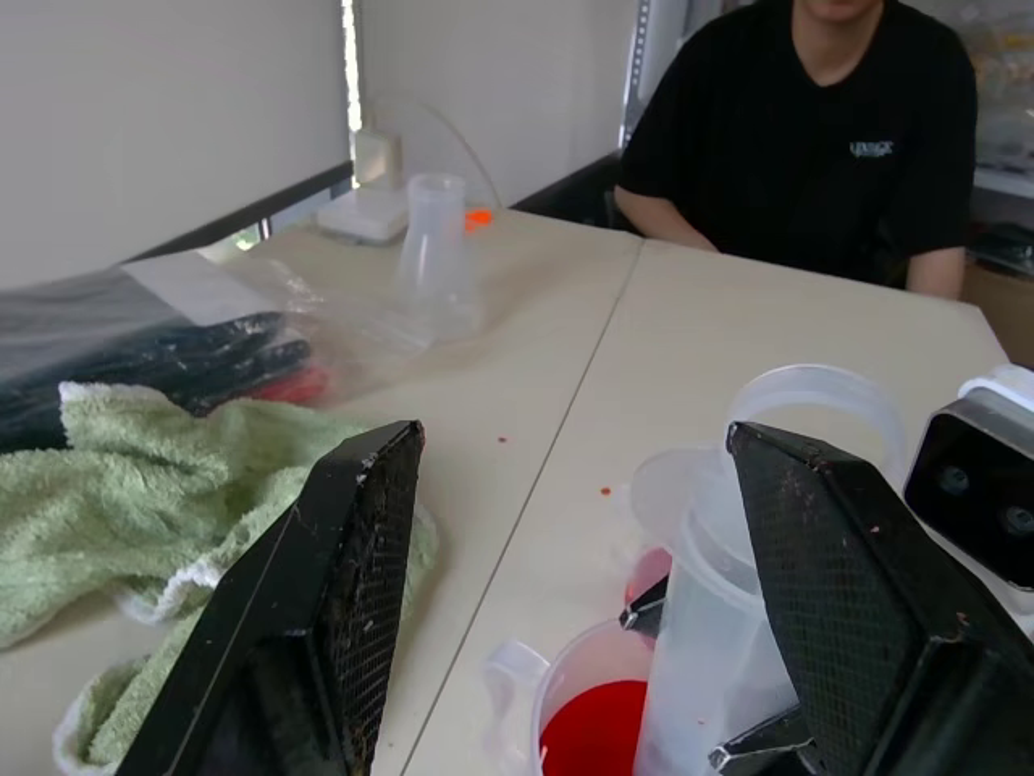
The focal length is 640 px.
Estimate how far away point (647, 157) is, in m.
1.016
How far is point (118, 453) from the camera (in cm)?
33.8
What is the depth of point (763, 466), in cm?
9.3
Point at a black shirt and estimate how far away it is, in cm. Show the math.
Location: (826, 130)
Opposite edges: (648, 107), (972, 153)
Span in the image = sqrt((972 - 648)^2 + (153 - 107)^2) = 327 px
True span: about 46.5 cm
Distance from the camera = focal length * true span / span in the image = 640 * 46.5 / 327 = 91.0 cm
